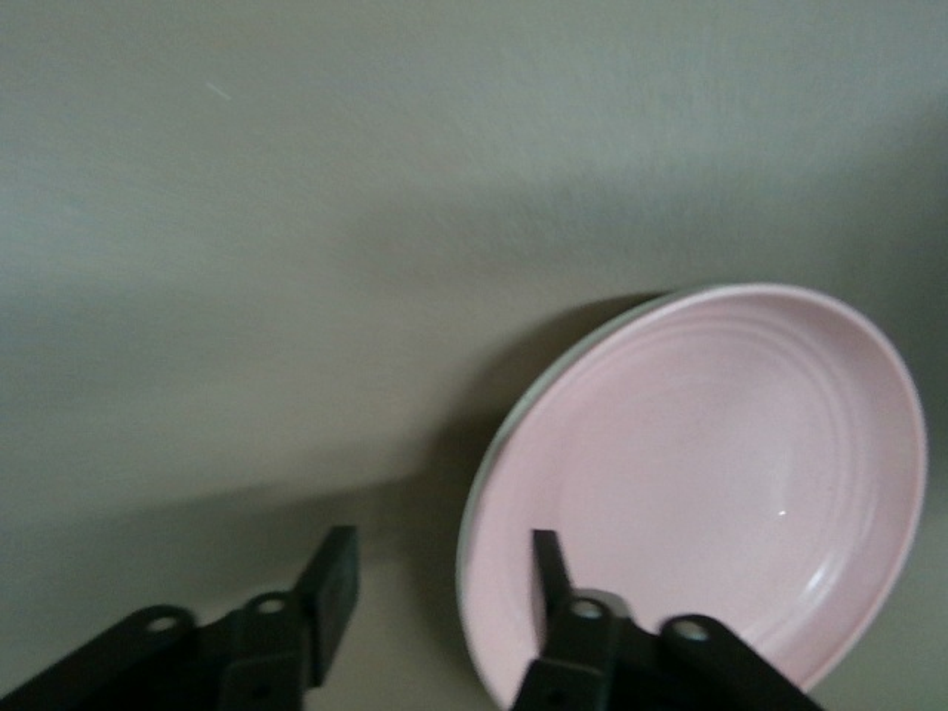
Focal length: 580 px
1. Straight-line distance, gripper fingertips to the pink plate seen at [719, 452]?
130 millimeters.
